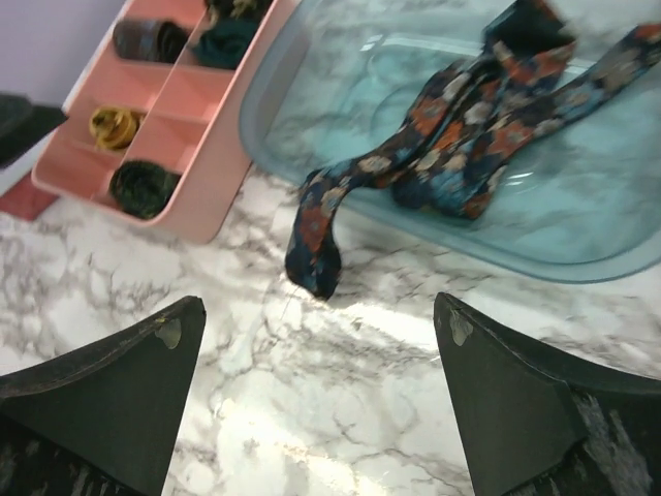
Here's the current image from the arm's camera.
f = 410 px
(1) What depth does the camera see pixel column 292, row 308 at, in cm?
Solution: 38.3
